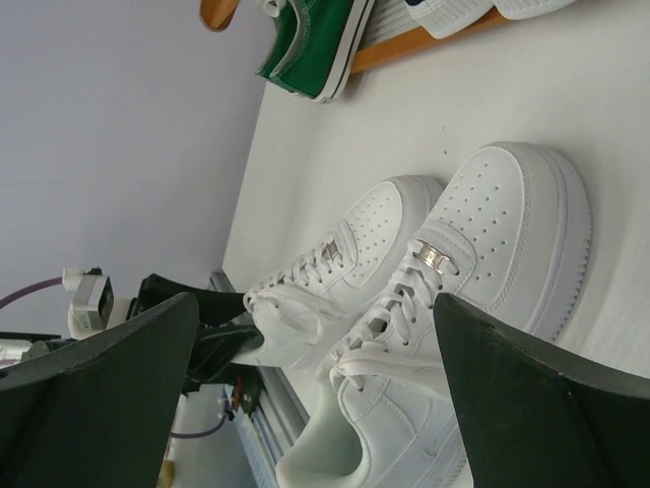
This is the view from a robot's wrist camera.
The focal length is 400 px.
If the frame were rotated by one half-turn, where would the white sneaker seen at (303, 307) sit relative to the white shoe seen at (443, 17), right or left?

Right

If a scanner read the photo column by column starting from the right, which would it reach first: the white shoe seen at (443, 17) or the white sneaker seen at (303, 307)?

The white shoe

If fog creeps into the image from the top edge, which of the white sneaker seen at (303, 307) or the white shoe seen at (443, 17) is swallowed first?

The white shoe

